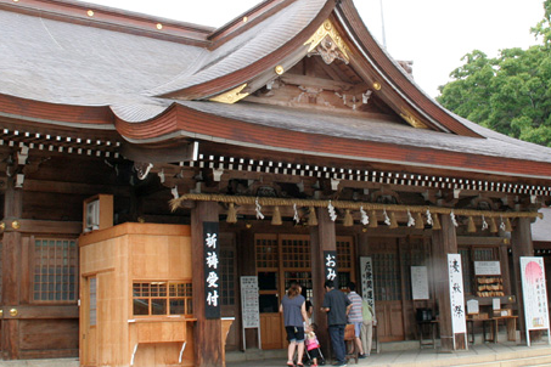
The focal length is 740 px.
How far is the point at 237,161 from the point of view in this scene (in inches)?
443

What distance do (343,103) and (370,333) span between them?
15.0 ft

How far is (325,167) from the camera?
12221 millimetres

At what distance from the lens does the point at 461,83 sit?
120ft

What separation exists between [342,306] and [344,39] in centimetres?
533

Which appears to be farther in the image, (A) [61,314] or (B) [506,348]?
(B) [506,348]

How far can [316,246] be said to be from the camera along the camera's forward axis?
42.1 ft

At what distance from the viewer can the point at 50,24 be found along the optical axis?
1804 centimetres

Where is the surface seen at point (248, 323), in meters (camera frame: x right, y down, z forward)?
(-0.50, 2.61, 13.90)

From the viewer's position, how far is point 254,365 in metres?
12.7

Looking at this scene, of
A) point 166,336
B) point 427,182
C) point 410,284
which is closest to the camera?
point 166,336

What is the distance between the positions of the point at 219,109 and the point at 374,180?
2970 millimetres

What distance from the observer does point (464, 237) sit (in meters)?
17.2

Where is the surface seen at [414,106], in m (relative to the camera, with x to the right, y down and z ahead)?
(2.88, -1.61, 15.45)

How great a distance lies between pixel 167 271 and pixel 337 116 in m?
5.43

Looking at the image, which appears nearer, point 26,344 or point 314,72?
point 26,344

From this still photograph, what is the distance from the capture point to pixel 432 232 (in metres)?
14.8

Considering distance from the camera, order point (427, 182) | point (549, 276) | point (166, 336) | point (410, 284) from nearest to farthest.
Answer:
point (166, 336)
point (427, 182)
point (410, 284)
point (549, 276)

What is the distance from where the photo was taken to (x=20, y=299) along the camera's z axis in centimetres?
1148

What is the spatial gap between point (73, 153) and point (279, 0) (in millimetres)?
8030

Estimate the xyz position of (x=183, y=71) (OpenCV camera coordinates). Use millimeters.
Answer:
(-2302, -2802, 18348)

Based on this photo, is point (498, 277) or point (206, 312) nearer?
point (206, 312)

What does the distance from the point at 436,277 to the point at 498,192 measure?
2297mm
